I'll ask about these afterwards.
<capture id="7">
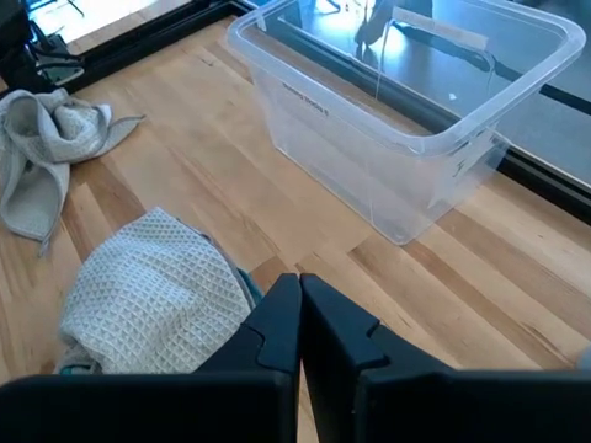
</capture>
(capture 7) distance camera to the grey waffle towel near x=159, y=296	0.308m
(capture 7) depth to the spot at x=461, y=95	0.420m
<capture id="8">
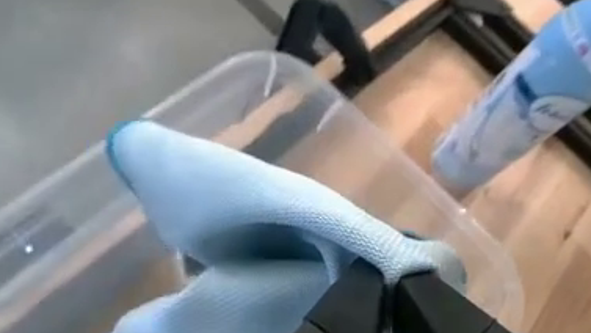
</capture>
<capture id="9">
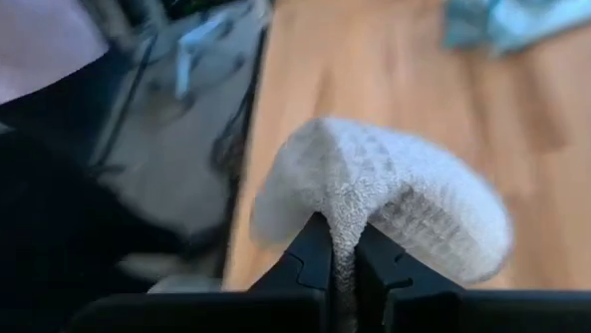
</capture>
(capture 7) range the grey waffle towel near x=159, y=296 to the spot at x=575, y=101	2.061m
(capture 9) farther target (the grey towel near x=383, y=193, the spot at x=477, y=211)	The spot at x=477, y=211
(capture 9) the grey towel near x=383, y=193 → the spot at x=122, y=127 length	2.364m
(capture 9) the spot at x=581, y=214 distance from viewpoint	0.307m
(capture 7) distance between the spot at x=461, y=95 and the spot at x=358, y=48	0.151m
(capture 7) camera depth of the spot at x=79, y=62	0.640m
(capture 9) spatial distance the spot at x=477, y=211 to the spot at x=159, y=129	2.101m
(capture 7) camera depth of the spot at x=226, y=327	0.330m
